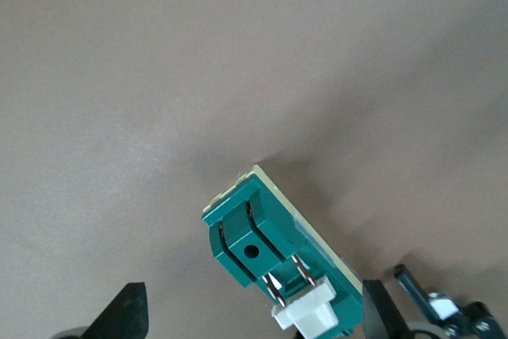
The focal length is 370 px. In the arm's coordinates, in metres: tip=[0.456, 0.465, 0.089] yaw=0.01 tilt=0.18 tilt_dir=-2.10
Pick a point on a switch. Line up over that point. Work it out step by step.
Switch: pixel (274, 257)
Going straight down, the gripper lands at: (266, 241)
Error right in the image ≈ 0.005 m
Error up in the image ≈ -0.009 m
Image right, in the arm's axes = (cos(yaw), sin(yaw)) = (cos(0.01), sin(0.01)) = (1.000, 0.010)
Image up, in the arm's axes = (-sin(yaw), cos(yaw)) = (-0.010, 1.000)
Move = error right * image right + error up * image up = 0.005 * (1.000, 0.010) + (-0.009) * (-0.010, 1.000) = (0.005, -0.009) m
Goal = tip + move = (0.456, 0.465) + (0.005, -0.009) = (0.461, 0.456) m
Length of the move = sqrt(0.005^2 + (-0.009)^2) = 0.010 m
Lined up already (within 0.02 m)? 0.010 < 0.02, so yes
